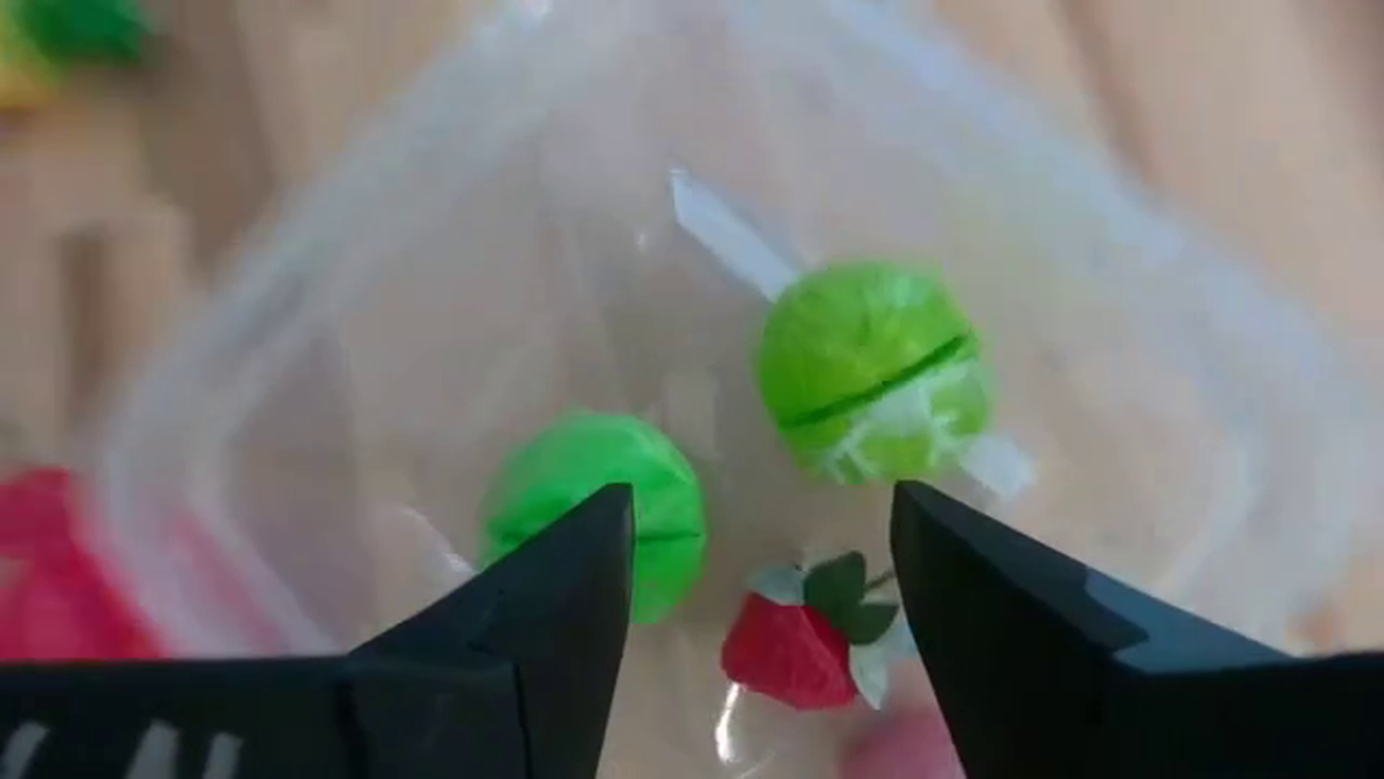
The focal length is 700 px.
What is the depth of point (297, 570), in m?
0.194
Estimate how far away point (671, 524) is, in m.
0.147
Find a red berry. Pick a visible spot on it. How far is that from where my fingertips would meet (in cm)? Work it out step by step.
Where the fingertips would meet: pixel (771, 511), depth ≈ 10.9 cm
Red berry: pixel (786, 652), depth ≈ 15.3 cm
Forward = object depth − fingertip depth = 15.3 − 10.9 = 4.4 cm
Right of the fingertips ≈ 0.7 cm
Down from the fingertips ≈ 3.8 cm
Total distance = √(forward² + right² + down²) = √(4.4² + 0.7² + 3.8²) = 5.9 cm
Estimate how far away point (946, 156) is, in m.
0.194
